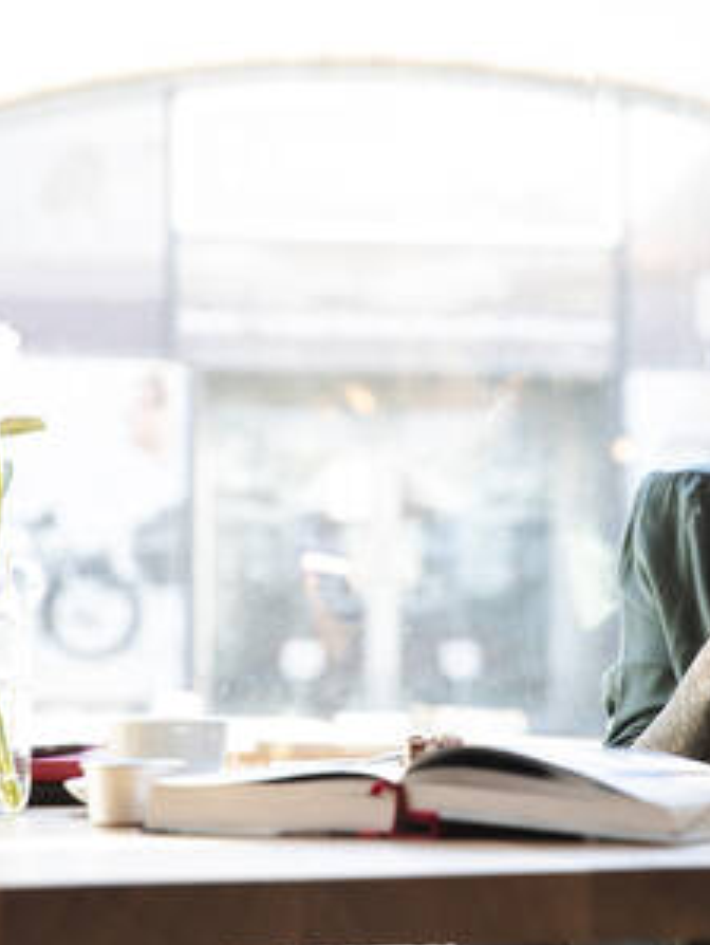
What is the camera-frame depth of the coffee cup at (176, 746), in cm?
158.1
